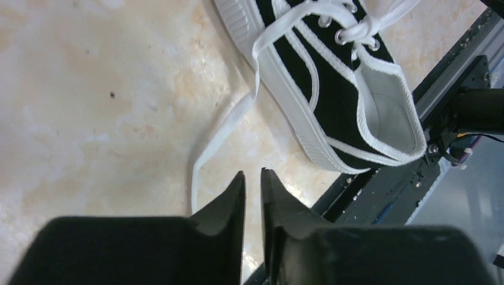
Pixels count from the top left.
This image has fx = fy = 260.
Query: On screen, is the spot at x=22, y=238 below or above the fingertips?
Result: below
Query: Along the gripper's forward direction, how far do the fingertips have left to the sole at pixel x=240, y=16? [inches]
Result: 3.7 inches
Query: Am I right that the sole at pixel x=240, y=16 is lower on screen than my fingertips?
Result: no
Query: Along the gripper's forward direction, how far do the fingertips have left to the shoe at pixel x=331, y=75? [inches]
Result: 2.5 inches
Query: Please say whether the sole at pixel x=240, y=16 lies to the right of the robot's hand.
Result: no
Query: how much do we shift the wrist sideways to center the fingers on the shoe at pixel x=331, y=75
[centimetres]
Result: 5.0 centimetres right
